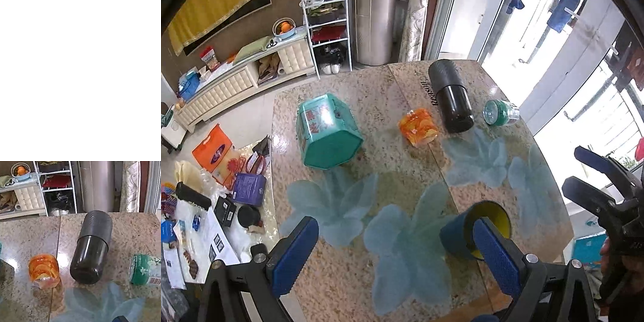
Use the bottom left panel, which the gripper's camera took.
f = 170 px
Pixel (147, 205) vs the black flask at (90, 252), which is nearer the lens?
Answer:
the black flask at (90, 252)
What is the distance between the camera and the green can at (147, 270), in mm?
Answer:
about 321 mm
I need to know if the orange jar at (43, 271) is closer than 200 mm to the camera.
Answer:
no
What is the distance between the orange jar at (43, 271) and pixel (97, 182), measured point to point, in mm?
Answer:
about 1373 mm
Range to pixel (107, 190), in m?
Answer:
about 1.604 m
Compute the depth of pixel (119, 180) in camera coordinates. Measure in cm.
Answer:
about 167.3 cm
